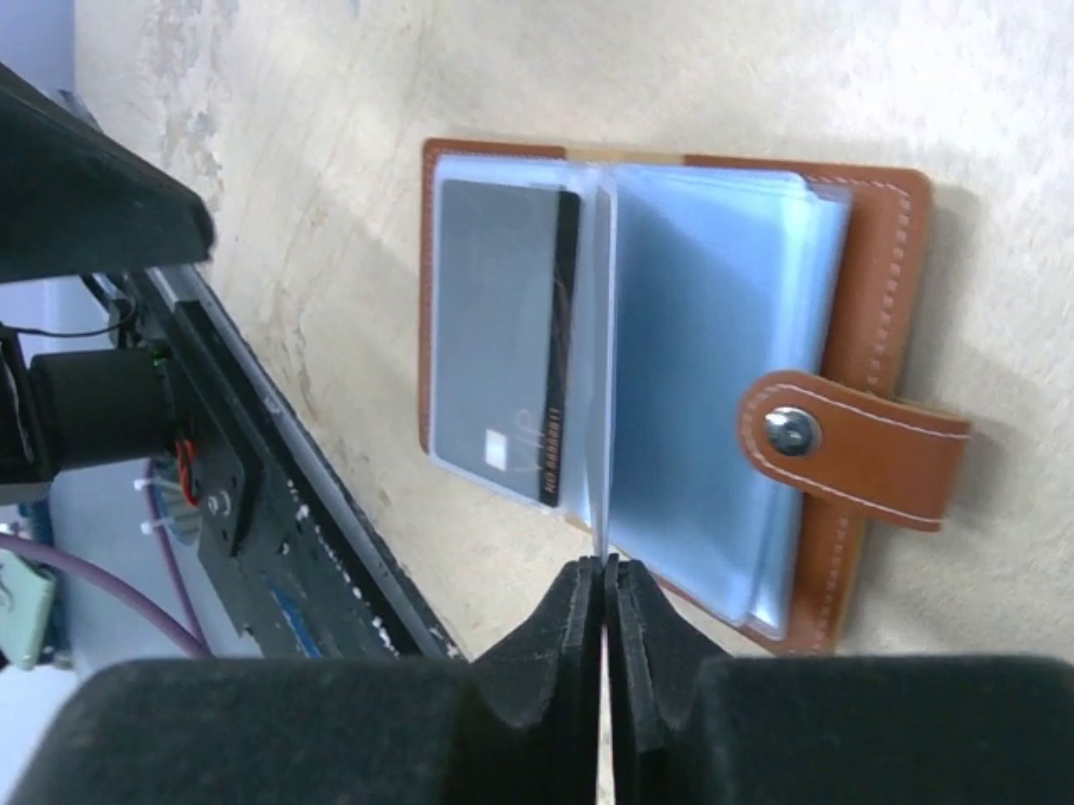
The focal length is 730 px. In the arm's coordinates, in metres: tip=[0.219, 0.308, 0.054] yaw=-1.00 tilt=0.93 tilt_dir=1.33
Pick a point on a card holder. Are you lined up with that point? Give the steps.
Card holder: pixel (876, 470)
Going straight down, the gripper lands at: (680, 513)
Offset right in the picture ~ 0.048 m
Offset up in the picture ~ 0.021 m
Picture right, in the arm's axes = (cos(yaw), sin(yaw)) = (cos(-1.00), sin(-1.00)) = (0.540, -0.841)
Picture up, in the arm's axes = (-sin(yaw), cos(yaw)) = (0.841, 0.540)
Move = offset right * picture right + offset up * picture up = 0.048 * (0.540, -0.841) + 0.021 * (0.841, 0.540) = (0.044, -0.029) m
Target = tip + move = (0.219, 0.308) + (0.044, -0.029) = (0.263, 0.279) m
Length of the move = sqrt(0.044**2 + (-0.029)**2) = 0.053 m
Lined up (within 0.02 m)? 0.053 >= 0.02, so no
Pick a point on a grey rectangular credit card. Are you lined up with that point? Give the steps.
Grey rectangular credit card: pixel (505, 252)
Going straight down, the gripper lands at: (680, 513)
Offset right in the picture ~ -0.063 m
Offset up in the picture ~ 0.059 m
Picture right, in the arm's axes = (cos(yaw), sin(yaw)) = (cos(-1.00), sin(-1.00)) = (0.540, -0.841)
Picture up, in the arm's axes = (-sin(yaw), cos(yaw)) = (0.841, 0.540)
Move = offset right * picture right + offset up * picture up = -0.063 * (0.540, -0.841) + 0.059 * (0.841, 0.540) = (0.016, 0.085) m
Target = tip + move = (0.219, 0.308) + (0.016, 0.085) = (0.235, 0.393) m
Length of the move = sqrt(0.016**2 + 0.085**2) = 0.086 m
Lined up (within 0.02 m)? 0.086 >= 0.02, so no
